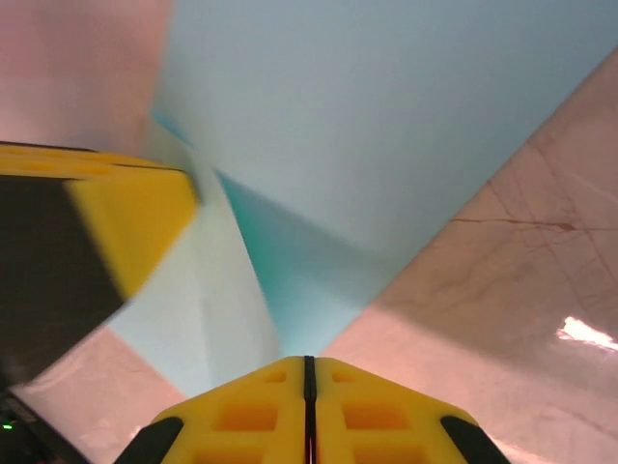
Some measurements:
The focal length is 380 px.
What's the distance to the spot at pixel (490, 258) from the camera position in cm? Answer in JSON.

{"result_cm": 8.5}

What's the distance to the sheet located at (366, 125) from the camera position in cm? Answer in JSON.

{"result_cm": 8.9}

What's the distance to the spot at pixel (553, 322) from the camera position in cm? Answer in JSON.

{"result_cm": 8.2}

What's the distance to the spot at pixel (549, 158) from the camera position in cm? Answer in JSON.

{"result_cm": 7.2}

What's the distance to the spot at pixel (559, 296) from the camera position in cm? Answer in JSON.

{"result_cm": 8.0}

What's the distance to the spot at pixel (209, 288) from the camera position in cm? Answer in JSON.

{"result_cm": 14.4}

